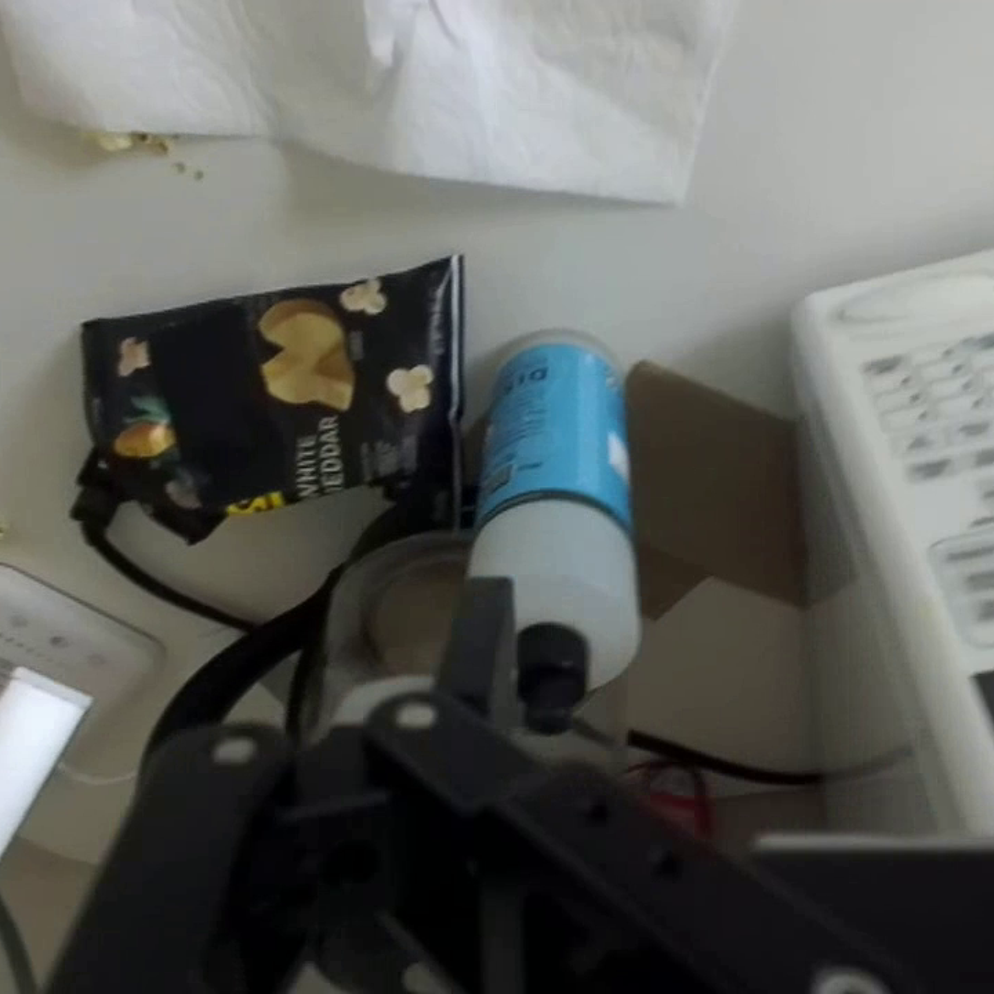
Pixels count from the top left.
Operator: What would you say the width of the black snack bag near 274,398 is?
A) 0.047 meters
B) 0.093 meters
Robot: B
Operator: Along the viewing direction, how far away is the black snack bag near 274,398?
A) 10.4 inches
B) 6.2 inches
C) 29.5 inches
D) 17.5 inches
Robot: D
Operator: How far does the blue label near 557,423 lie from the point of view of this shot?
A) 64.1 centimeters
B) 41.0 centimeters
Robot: B
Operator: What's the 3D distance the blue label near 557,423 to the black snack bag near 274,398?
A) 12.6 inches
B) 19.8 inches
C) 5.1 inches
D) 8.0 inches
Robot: C
